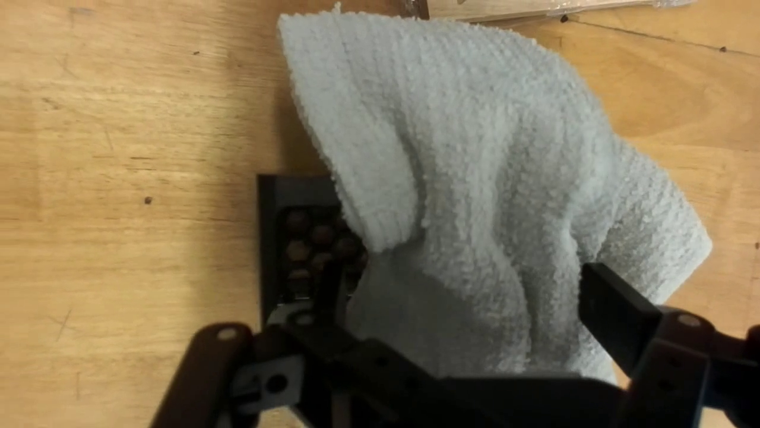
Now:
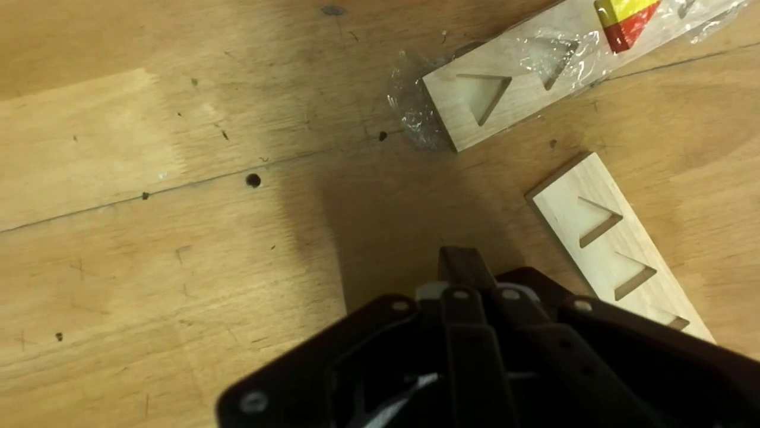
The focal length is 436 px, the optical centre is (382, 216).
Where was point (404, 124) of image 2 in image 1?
out of view
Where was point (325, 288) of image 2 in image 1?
[243, 123]
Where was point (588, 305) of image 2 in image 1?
on the gripper
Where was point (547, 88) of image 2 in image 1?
out of view
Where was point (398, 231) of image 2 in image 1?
hidden
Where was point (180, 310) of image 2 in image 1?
[48, 85]
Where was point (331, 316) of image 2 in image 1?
[238, 160]
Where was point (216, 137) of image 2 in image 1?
out of view
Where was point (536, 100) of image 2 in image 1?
[515, 2]
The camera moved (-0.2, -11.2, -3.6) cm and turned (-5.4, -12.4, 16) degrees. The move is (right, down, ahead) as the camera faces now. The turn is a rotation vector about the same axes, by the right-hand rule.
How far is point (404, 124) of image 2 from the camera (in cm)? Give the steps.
In image 1: out of view, so can't triangulate
Depth by eye ≈ 28.6 cm
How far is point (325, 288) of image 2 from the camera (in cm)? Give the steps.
In image 1: (243, 123)
Lens distortion: small
Corrected for the turn = (243, 123) rotated by (5.4, 12.4, -16) degrees = (314, 113)
Parallax in y = 113 − 288 = -175 px
Pixels from centre = 113 − 216 = -103 px
Depth = (focal length × move down − pixels from centre × move ahead) / parallax = (436 × (-11.2) − (-103) × (-3.6)) / (-175) = (-4883.2 − 370.8) / (-175) = -5254 / (-175) = 30.0 cm
